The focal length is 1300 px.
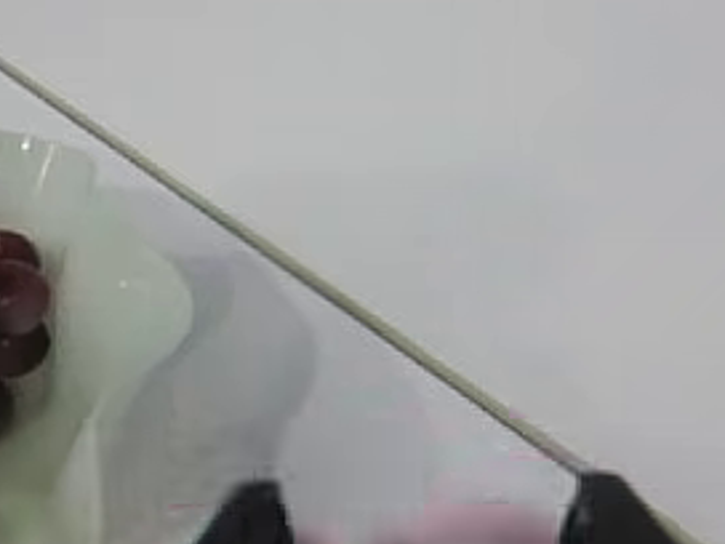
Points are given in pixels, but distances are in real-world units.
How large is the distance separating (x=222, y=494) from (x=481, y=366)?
0.071 meters

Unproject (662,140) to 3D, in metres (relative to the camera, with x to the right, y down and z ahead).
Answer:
(0.087, -0.038, 0.376)

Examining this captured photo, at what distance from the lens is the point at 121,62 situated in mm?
479

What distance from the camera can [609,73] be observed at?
404mm

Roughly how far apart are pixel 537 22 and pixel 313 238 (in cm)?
11.6

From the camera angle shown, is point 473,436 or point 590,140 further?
point 590,140

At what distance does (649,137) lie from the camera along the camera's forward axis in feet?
1.240

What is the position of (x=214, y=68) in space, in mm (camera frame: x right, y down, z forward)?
(-52, -72, 461)

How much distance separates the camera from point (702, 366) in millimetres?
312

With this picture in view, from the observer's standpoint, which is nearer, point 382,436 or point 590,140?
point 382,436

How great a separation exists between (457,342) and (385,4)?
0.564 ft

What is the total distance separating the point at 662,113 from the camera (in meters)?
0.384

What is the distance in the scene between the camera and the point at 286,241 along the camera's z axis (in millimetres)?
384

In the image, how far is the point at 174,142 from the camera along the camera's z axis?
0.435 meters

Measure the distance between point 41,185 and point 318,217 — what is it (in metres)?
0.082

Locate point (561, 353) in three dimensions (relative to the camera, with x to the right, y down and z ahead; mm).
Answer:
(50, 20, 327)

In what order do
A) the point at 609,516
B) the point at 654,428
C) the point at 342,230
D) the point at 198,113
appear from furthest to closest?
the point at 198,113, the point at 342,230, the point at 654,428, the point at 609,516

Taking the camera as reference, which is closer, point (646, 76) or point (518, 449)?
point (518, 449)

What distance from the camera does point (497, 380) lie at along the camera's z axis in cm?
32.5

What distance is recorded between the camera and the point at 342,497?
312mm

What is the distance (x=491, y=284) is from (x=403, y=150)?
6.9 centimetres

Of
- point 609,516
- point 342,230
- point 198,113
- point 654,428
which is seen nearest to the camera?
point 609,516

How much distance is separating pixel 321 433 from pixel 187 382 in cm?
4.5
